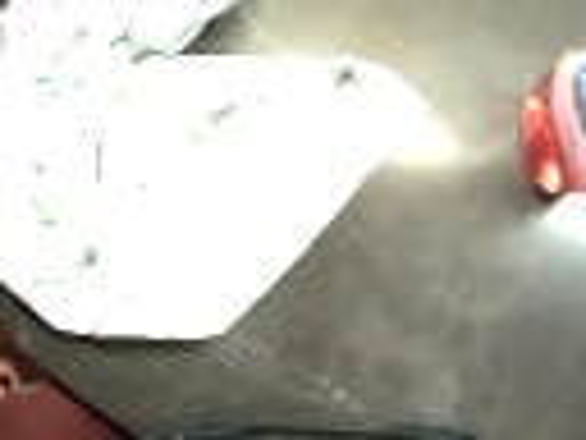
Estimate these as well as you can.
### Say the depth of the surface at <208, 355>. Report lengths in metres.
0.258

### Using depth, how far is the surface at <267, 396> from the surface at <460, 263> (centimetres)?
16.6

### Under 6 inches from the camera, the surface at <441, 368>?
Nope.

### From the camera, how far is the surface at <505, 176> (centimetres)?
25.3

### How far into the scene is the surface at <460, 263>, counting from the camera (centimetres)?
24.8

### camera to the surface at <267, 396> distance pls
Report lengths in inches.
9.8

